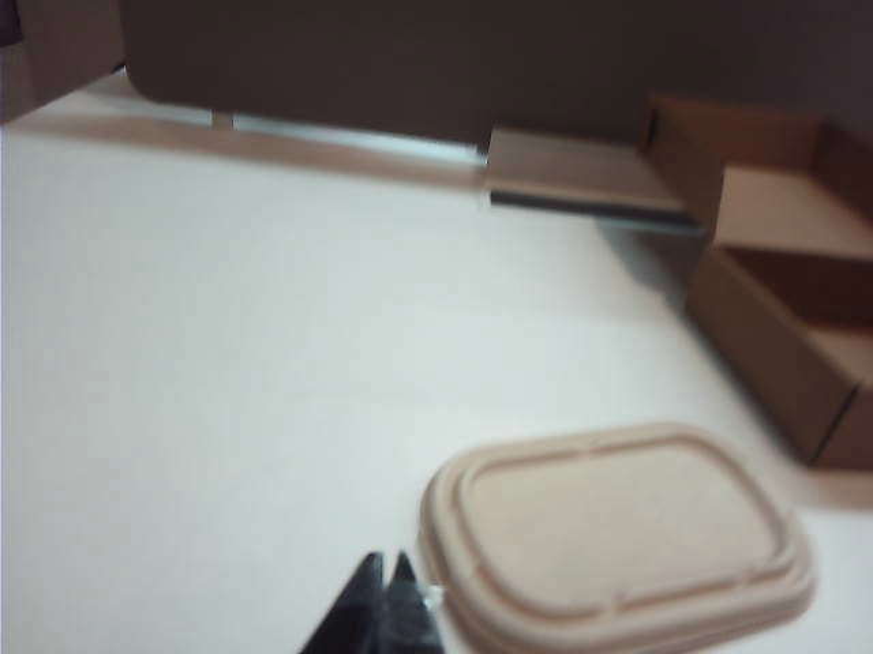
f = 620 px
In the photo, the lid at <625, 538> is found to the right of the gripper.
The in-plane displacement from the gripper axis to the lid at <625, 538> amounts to 3.5 in right and 5.7 in down.
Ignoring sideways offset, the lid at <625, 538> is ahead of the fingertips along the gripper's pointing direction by 5.6 in.
